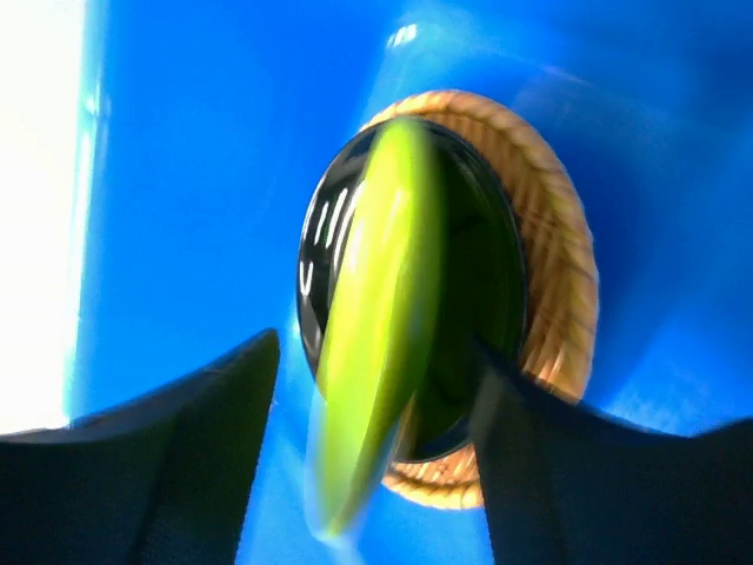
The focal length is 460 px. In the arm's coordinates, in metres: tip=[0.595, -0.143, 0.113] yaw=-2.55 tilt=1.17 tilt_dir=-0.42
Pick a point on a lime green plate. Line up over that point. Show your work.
Lime green plate: pixel (377, 318)
Spot straight below the gripper: (368, 338)
Error right in the picture: about 0.020 m
Error up in the picture: about 0.008 m
Picture right, in the arm's axes = (cos(yaw), sin(yaw)) = (cos(-2.55), sin(-2.55)) = (-0.830, -0.558)
Picture up, in the arm's axes = (-sin(yaw), cos(yaw)) = (0.558, -0.830)
Move = error right * picture right + error up * picture up = 0.020 * (-0.830, -0.558) + 0.008 * (0.558, -0.830) = (-0.012, -0.018) m
Goal = tip + move = (0.595, -0.143) + (-0.012, -0.018) = (0.583, -0.161) m
Length of the move = sqrt((-0.012)^2 + (-0.018)^2) = 0.022 m
Lined up before the move (within 0.02 m)? 0.022 >= 0.02, so no
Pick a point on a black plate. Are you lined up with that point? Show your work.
Black plate: pixel (477, 294)
Spot straight below the gripper: (368, 338)
Error right in the picture: about 0.024 m
Error up in the picture: about 0.014 m
Picture right, in the arm's axes = (cos(yaw), sin(yaw)) = (cos(-2.55), sin(-2.55)) = (-0.830, -0.558)
Picture up, in the arm's axes = (-sin(yaw), cos(yaw)) = (0.558, -0.830)
Move = error right * picture right + error up * picture up = 0.024 * (-0.830, -0.558) + 0.014 * (0.558, -0.830) = (-0.012, -0.025) m
Goal = tip + move = (0.595, -0.143) + (-0.012, -0.025) = (0.583, -0.168) m
Length of the move = sqrt((-0.012)^2 + (-0.025)^2) = 0.028 m
Lined up (within 0.02 m)? 0.028 >= 0.02, so no
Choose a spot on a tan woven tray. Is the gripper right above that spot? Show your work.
Tan woven tray: pixel (567, 283)
Spot straight below the gripper: (368, 338)
Error right in the picture: about 0.042 m
Error up in the picture: about 0.018 m
Picture right, in the arm's axes = (cos(yaw), sin(yaw)) = (cos(-2.55), sin(-2.55)) = (-0.830, -0.558)
Picture up, in the arm's axes = (-sin(yaw), cos(yaw)) = (0.558, -0.830)
Move = error right * picture right + error up * picture up = 0.042 * (-0.830, -0.558) + 0.018 * (0.558, -0.830) = (-0.025, -0.038) m
Goal = tip + move = (0.595, -0.143) + (-0.025, -0.038) = (0.570, -0.181) m
Length of the move = sqrt((-0.025)^2 + (-0.038)^2) = 0.045 m
Lined up (within 0.02 m)? 0.045 >= 0.02, so no
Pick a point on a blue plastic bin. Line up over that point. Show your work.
Blue plastic bin: pixel (177, 177)
Spot straight below the gripper: (368, 338)
Error right in the picture: about -0.136 m
Error up in the picture: about 0.075 m
Picture right, in the arm's axes = (cos(yaw), sin(yaw)) = (cos(-2.55), sin(-2.55)) = (-0.830, -0.558)
Picture up, in the arm's axes = (-sin(yaw), cos(yaw)) = (0.558, -0.830)
Move = error right * picture right + error up * picture up = -0.136 * (-0.830, -0.558) + 0.075 * (0.558, -0.830) = (0.155, 0.014) m
Goal = tip + move = (0.595, -0.143) + (0.155, 0.014) = (0.750, -0.129) m
Length of the move = sqrt(0.155^2 + 0.014^2) = 0.156 m
Lined up before the move (within 0.02 m)? 0.156 >= 0.02, so no
